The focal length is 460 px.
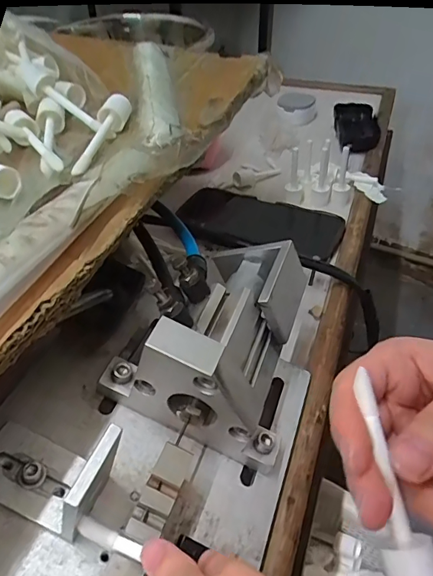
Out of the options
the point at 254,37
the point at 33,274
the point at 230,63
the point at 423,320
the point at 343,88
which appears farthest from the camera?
the point at 423,320

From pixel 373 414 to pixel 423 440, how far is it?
2.0 cm

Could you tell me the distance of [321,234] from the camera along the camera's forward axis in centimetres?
47.4

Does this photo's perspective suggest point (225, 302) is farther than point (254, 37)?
No

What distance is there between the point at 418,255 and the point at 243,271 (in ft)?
4.436

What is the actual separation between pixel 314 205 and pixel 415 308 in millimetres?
1091

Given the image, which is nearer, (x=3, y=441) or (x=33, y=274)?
(x=33, y=274)

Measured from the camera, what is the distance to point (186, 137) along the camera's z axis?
299mm

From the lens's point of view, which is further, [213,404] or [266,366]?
[266,366]

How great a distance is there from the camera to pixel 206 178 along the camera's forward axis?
0.566 metres

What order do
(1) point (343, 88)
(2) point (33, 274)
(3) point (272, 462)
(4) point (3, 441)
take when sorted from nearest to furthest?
1. (2) point (33, 274)
2. (4) point (3, 441)
3. (3) point (272, 462)
4. (1) point (343, 88)

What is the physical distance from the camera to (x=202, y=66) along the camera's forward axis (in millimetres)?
388

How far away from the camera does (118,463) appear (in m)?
0.246

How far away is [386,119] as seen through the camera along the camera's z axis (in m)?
0.656

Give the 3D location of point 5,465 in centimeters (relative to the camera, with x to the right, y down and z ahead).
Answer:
(-10.4, 8.8, 22.5)

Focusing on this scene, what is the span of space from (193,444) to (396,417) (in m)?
0.114

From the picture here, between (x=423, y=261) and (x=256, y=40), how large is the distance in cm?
85.4

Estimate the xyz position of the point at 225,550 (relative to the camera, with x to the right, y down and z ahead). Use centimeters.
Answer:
(0.4, 13.4, 23.3)

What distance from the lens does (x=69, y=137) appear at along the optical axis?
1.043 ft

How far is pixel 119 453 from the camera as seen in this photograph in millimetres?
249

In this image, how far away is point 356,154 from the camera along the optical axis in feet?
1.961

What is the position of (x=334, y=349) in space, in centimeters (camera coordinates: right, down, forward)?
(8.9, 4.7, 34.6)

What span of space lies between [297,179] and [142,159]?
279mm
